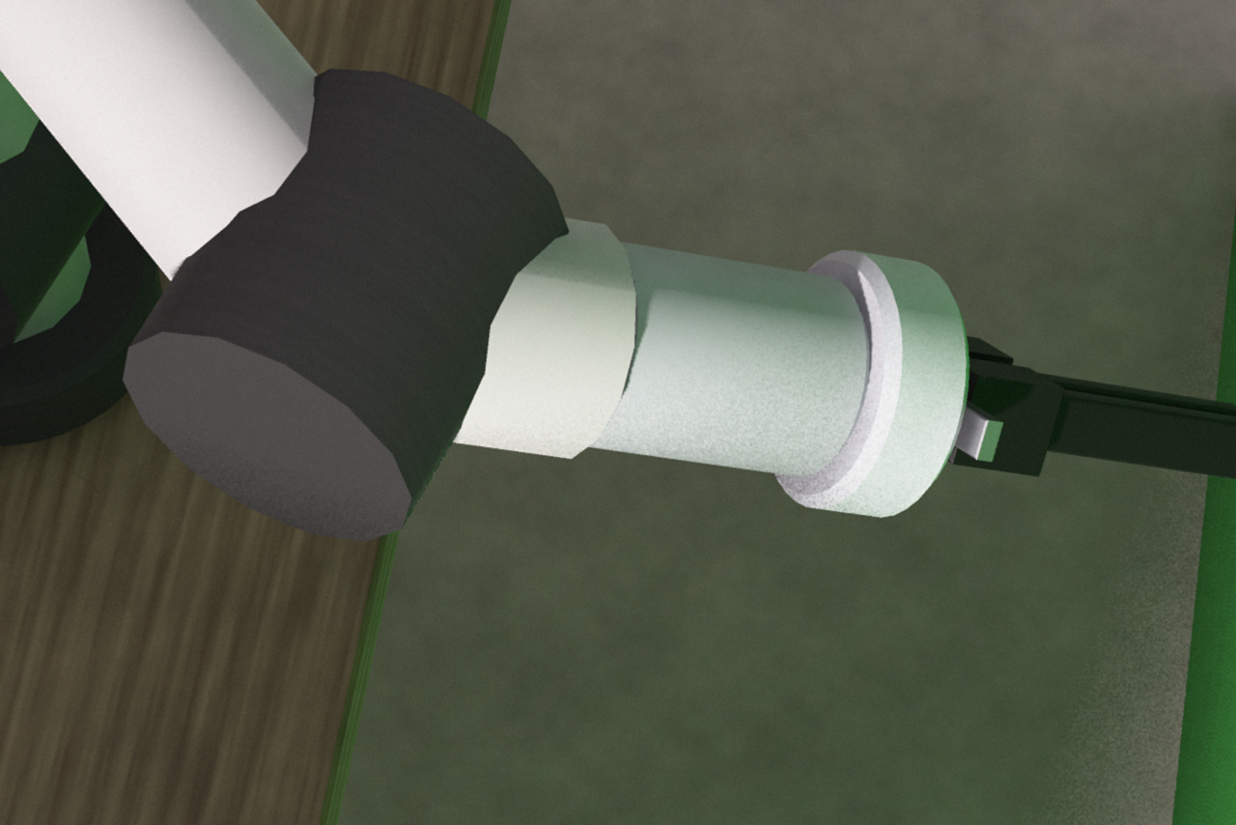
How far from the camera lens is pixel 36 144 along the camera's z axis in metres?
1.561

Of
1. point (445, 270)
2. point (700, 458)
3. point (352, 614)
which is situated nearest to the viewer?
point (445, 270)

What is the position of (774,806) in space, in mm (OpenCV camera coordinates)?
(89, 224, 2595)

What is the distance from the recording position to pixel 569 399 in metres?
1.220

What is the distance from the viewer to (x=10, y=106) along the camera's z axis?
1.544 meters

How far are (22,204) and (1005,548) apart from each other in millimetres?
1217

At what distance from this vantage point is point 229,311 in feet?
3.833

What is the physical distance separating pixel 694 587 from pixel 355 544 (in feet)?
3.478

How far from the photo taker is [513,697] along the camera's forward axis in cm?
263.5

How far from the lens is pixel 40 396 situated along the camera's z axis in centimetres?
162.0

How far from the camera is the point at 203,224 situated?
3.932 ft

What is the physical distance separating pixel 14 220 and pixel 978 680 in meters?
1.181

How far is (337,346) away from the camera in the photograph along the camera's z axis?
3.824 feet

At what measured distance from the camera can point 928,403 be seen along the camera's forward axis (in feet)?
4.150

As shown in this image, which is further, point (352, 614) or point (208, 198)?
point (352, 614)

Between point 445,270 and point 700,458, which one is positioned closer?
point 445,270

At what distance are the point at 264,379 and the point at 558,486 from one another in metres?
1.542

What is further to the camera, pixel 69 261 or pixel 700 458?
pixel 69 261

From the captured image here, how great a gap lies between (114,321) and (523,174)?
45.3 centimetres

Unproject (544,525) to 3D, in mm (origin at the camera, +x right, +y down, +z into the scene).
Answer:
(-44, 67, 2696)

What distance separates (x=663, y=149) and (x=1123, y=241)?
29.1cm

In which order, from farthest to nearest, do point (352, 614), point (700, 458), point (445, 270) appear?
point (352, 614), point (700, 458), point (445, 270)

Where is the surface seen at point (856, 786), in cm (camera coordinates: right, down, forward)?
(13.6, 21.3, 260.1)
